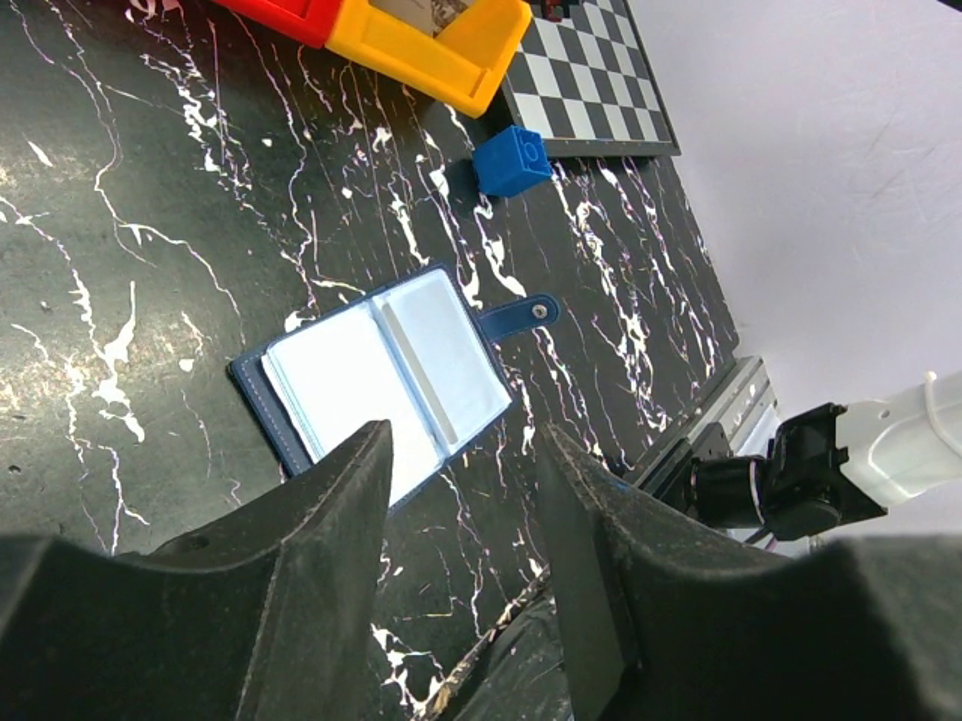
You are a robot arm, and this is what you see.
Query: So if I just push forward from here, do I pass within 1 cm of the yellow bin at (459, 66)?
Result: no
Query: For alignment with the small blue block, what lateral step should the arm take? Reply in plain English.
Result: About 3.0 cm to the right, I think.
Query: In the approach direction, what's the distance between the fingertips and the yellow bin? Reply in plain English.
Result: 28.6 cm more.
